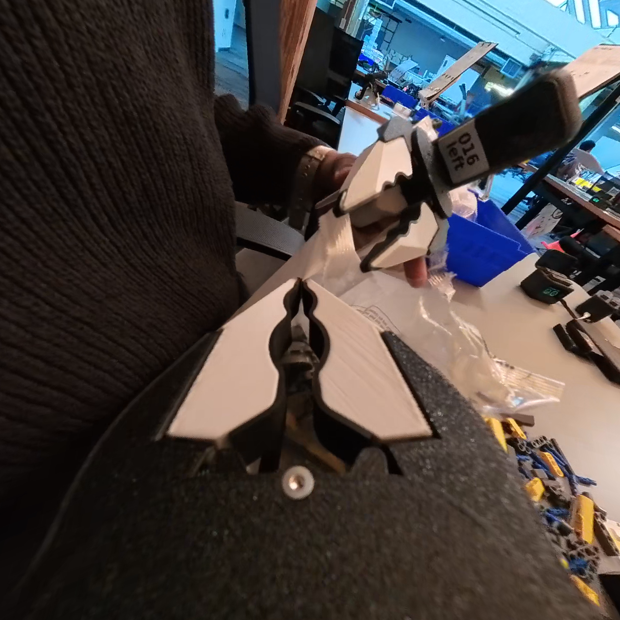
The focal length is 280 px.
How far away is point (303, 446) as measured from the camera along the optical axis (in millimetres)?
219

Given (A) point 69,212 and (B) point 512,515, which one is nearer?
(B) point 512,515

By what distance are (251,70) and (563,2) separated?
6.887 metres

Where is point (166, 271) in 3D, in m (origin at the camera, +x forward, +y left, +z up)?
(0.167, 0.087, 0.023)

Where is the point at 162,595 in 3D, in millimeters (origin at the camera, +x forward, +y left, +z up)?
(40, 21, -41)

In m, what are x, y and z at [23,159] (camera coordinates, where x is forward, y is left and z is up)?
(0.094, 0.099, 0.052)

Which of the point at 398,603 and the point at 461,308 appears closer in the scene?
the point at 398,603

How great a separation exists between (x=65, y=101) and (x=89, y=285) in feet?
0.231

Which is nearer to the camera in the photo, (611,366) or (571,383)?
(571,383)

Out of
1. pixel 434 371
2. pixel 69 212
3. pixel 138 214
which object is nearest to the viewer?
pixel 434 371

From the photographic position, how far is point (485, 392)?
0.163 m

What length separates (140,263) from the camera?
15.0 centimetres

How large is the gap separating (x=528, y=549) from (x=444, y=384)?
0.035 metres

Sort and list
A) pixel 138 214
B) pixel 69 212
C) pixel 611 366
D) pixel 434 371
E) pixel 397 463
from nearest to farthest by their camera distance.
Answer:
pixel 397 463
pixel 434 371
pixel 69 212
pixel 138 214
pixel 611 366

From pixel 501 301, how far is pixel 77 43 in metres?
0.630

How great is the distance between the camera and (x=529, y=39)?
474.9cm

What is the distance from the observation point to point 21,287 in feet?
0.323

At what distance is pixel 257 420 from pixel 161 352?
11.7cm

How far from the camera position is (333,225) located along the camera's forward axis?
14.3 centimetres

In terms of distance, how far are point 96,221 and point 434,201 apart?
215 mm

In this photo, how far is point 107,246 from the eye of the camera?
0.432 ft

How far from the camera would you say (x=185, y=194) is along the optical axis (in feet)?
0.559

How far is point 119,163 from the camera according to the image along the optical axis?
126 millimetres
